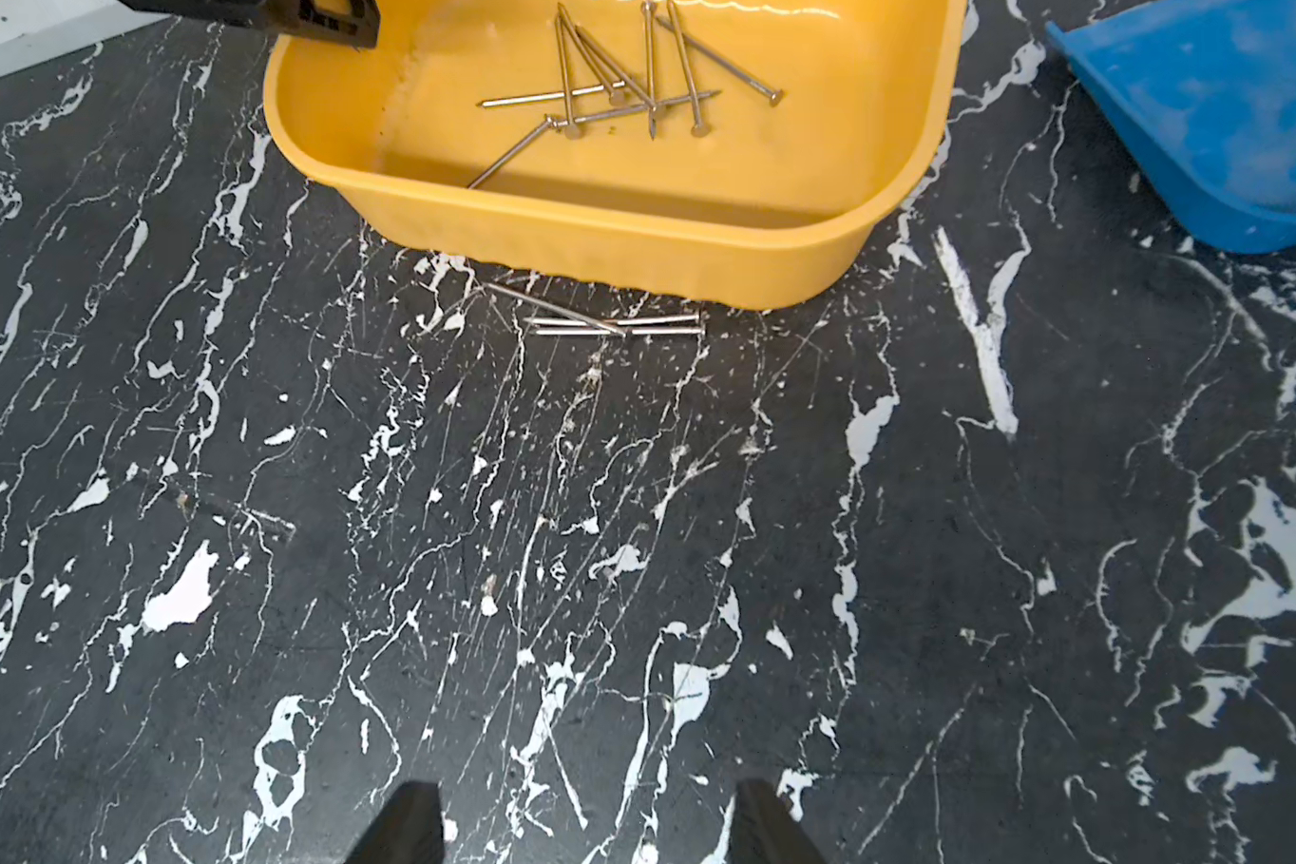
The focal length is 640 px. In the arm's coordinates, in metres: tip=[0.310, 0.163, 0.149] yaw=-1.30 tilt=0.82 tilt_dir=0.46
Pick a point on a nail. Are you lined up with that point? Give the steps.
Nail: pixel (702, 128)
Going straight down, the gripper lands at: (666, 743)
Gap right in the picture ≈ 0.024 m
Gap up in the picture ≈ 0.232 m
Picture right, in the arm's axes = (cos(yaw), sin(yaw)) = (cos(-1.30), sin(-1.30)) = (0.267, -0.964)
Picture up, in the arm's axes = (-sin(yaw), cos(yaw)) = (0.964, 0.267)
Move = gap right × picture right + gap up × picture up = 0.024 × (0.267, -0.964) + 0.232 × (0.964, 0.267) = (0.230, 0.039) m
New position = tip + move = (0.310, 0.163) + (0.230, 0.039) = (0.540, 0.202) m
Distance to move = √(0.230² + 0.039²) = 0.233 m
Lined up (within 0.02 m)? 0.233 ≥ 0.02, so no
